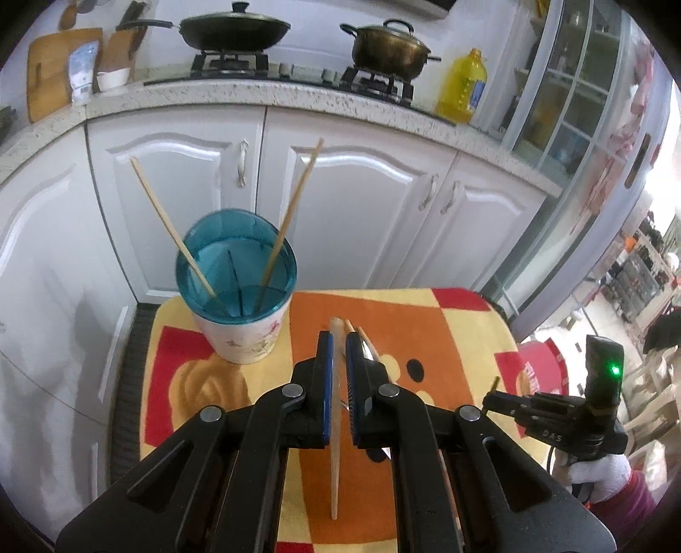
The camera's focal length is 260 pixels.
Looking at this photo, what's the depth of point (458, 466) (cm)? Roughly 5.2 centimeters from the viewpoint.
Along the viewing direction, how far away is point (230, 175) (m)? I'd estimate 0.505 meters.
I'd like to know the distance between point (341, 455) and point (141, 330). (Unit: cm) Approximately 82.8 centimeters.
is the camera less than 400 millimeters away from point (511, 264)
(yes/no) no
